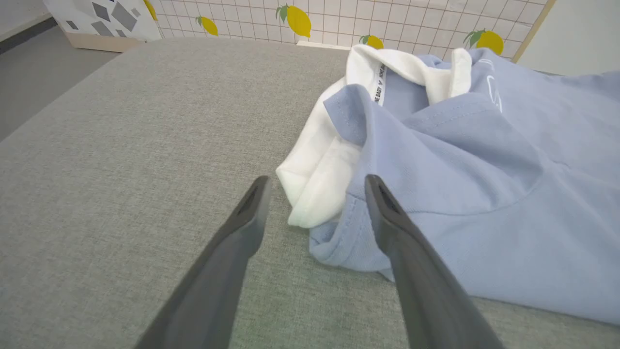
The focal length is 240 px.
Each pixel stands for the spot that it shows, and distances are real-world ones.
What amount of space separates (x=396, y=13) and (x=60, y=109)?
72.2cm

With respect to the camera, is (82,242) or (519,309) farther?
(82,242)

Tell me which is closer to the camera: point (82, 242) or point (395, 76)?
point (82, 242)

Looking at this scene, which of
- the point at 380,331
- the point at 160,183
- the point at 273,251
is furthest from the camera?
the point at 160,183

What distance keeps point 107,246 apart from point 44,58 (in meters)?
1.41

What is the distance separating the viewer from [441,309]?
0.06 metres

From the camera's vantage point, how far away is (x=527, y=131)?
19.0 cm

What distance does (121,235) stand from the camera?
149 mm

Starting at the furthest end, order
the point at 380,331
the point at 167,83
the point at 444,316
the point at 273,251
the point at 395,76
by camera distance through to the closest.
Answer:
the point at 167,83 → the point at 395,76 → the point at 273,251 → the point at 380,331 → the point at 444,316

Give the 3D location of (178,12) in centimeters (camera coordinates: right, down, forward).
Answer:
(-42.9, -50.4, 77.6)

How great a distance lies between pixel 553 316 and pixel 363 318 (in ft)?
0.34

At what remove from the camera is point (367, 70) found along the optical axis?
22.0 centimetres

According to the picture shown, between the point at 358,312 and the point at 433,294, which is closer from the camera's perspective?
the point at 433,294

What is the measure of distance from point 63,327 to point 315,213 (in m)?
0.15

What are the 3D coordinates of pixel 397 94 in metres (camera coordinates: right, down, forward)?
(0.079, -0.063, 0.211)

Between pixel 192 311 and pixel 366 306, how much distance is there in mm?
96

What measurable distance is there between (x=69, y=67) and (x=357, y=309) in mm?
1354

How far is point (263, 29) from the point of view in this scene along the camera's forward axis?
2.473 ft

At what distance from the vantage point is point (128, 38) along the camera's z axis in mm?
895

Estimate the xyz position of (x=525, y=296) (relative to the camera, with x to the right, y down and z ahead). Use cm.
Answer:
(11.7, 7.1, 12.2)

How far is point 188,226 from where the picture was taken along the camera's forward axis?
5.95 inches

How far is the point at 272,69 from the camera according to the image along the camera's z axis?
0.27 meters

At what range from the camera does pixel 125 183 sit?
0.567 ft
